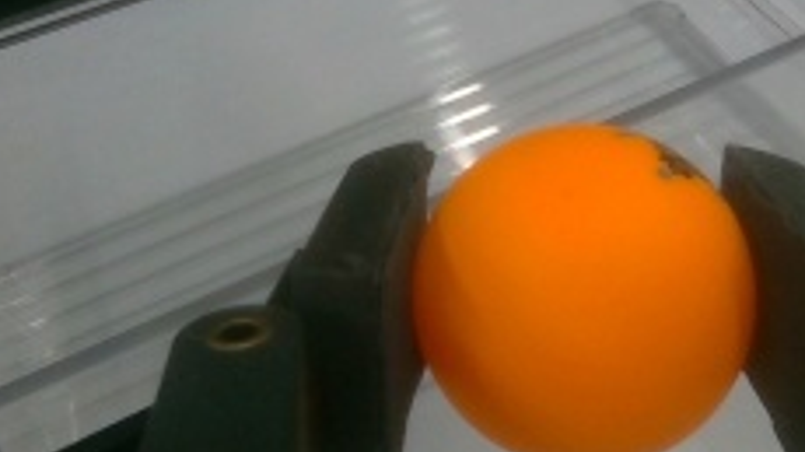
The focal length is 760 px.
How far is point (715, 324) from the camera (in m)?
0.079
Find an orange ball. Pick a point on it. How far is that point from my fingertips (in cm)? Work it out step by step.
Where the fingertips would meet: at (562, 194), depth ~ 11.2 cm
Orange ball: at (582, 282), depth ~ 7.7 cm
Ahead = object depth - fingertip depth = 7.7 - 11.2 = -3.5 cm
Right of the fingertips ~ -0.1 cm
Down from the fingertips ~ 0.7 cm
Straight-line distance = sqrt(ahead**2 + right**2 + down**2) = sqrt((-3.5)**2 + (-0.1)**2 + 0.7**2) = 3.6 cm
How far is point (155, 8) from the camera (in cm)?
19.3
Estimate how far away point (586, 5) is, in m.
0.275
